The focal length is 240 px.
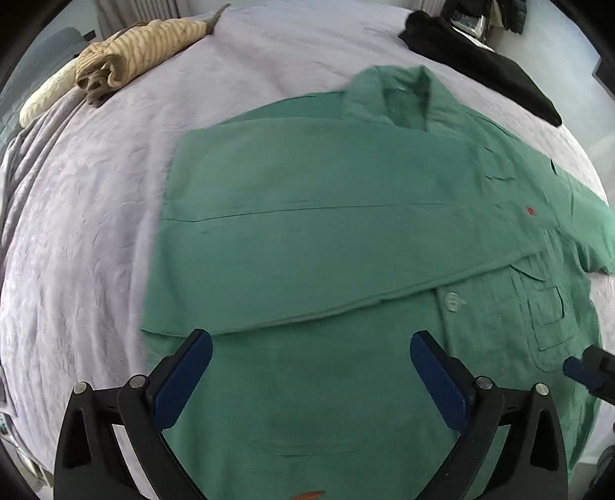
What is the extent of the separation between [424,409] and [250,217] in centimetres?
20.6

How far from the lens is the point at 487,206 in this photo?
0.187 meters

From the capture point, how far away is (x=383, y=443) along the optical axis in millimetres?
134

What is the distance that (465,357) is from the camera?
14.8cm

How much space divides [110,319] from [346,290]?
0.742 ft

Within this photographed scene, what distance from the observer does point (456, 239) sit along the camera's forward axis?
176 mm

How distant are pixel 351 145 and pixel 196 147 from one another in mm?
168

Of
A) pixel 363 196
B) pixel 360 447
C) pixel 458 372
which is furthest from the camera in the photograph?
pixel 363 196

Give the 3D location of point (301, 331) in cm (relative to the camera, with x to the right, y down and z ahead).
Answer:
(-0.5, 4.6, 15.9)

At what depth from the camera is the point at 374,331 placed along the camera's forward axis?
0.158 meters

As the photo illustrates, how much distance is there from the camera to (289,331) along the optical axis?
0.159m

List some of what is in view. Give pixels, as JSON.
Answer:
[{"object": "bed", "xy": [85, 230]}, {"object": "black garment", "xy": [480, 65]}, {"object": "patch pocket", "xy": [546, 307]}, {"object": "striped tan garment", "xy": [134, 65]}]

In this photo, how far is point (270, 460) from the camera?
130mm

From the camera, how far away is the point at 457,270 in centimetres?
16.7

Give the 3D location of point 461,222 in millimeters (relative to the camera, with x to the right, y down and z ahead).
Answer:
(139, -38, 182)

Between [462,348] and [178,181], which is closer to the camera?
[462,348]

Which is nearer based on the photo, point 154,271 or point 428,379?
point 428,379

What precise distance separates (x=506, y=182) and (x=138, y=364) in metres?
0.427
